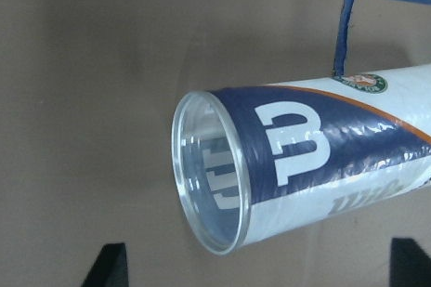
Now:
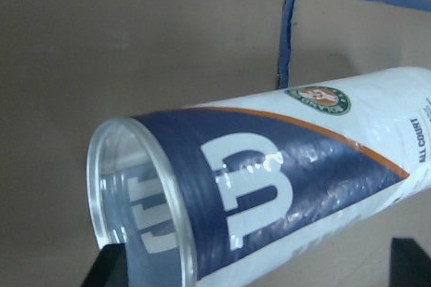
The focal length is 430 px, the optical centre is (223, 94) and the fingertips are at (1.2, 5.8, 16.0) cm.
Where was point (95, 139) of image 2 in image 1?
[179, 108]
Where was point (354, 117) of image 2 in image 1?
[389, 95]
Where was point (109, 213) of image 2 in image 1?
[187, 167]
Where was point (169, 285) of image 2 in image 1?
[231, 226]
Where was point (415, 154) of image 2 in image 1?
out of view
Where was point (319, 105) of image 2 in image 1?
[357, 85]
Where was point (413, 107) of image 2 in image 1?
out of view
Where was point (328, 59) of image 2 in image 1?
[383, 56]
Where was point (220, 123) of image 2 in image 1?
[272, 94]
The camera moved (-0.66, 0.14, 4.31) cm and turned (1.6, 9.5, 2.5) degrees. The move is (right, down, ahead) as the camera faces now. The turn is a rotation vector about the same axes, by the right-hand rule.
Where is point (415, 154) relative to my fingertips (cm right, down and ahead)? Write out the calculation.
Match in image 1: out of view, so can't triangulate
Estimated depth ≈ 20.2 cm
Right of the camera = (x − centre x) × depth ÷ focal length = (415 − 223) × 20.2 ÷ 430 = 9.0 cm
Down from the camera = (y − centre y) × depth ÷ focal length = (154 − 94) × 20.2 ÷ 430 = 2.8 cm
From the fingertips = (right, down, depth) − fingertips = (9.0, 2.8, 20.2) − (1.2, 5.8, 16.0) = (7.8, -3.0, 4.2) cm
If I closed now, would that point be between the fingertips? no
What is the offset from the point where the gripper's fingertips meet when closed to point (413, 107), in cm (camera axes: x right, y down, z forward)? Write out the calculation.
Match in image 1: out of view, so can't triangulate
Estimated depth ≈ 21.1 cm
Right of the camera = (x − centre x) × depth ÷ focal length = (413 − 223) × 21.1 ÷ 430 = 9.3 cm
Down from the camera = (y − centre y) × depth ÷ focal length = (107 − 94) × 21.1 ÷ 430 = 0.6 cm
From the fingertips = (right, down, depth) − fingertips = (9.3, 0.6, 21.1) − (1.2, 5.8, 16.0) = (8.1, -5.2, 5.1) cm
If I closed now, would that point be between the fingertips? no
